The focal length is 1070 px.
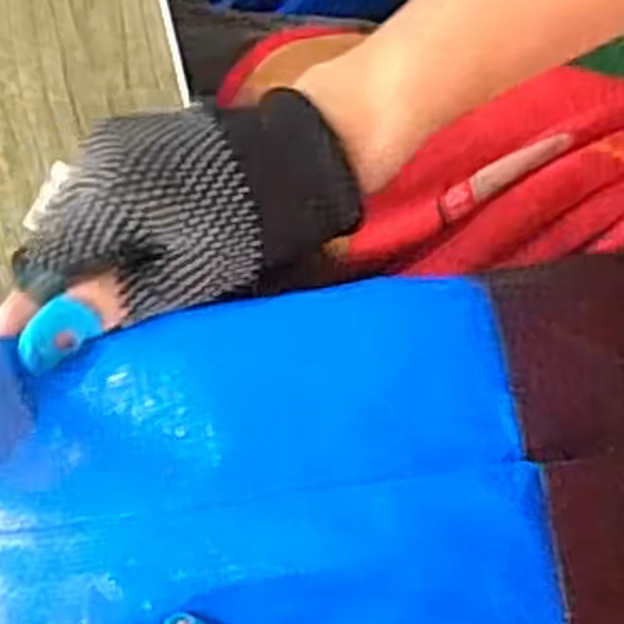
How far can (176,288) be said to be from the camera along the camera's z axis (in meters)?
0.342

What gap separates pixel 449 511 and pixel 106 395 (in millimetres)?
111

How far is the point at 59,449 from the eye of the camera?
0.325 metres

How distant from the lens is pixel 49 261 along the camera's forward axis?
0.331 m

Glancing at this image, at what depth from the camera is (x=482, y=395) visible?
13.22 inches

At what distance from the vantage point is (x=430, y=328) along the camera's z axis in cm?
34.1

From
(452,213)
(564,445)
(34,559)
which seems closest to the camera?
(34,559)

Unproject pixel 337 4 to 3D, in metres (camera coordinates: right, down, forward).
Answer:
(0.019, -0.247, 0.859)

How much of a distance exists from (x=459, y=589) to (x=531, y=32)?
0.187 meters

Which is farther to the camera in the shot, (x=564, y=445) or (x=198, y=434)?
(x=564, y=445)

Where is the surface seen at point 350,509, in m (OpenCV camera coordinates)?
(0.011, 0.059, 0.321)

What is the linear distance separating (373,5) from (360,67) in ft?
1.720

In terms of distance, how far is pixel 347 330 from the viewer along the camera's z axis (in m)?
0.338

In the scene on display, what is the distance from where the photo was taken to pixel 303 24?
50.4 cm

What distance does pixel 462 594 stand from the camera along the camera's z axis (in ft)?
1.051

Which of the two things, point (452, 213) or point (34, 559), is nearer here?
point (34, 559)

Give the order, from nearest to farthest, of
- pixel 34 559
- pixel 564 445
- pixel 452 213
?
1. pixel 34 559
2. pixel 564 445
3. pixel 452 213

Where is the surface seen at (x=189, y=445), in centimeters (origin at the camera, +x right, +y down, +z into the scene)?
(-3.8, 4.1, 32.5)

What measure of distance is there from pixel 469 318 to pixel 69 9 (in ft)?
0.717

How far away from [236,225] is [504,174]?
16.7cm

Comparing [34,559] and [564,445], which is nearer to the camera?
[34,559]

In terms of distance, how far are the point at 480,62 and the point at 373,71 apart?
36mm

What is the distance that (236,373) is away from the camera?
33.3 centimetres
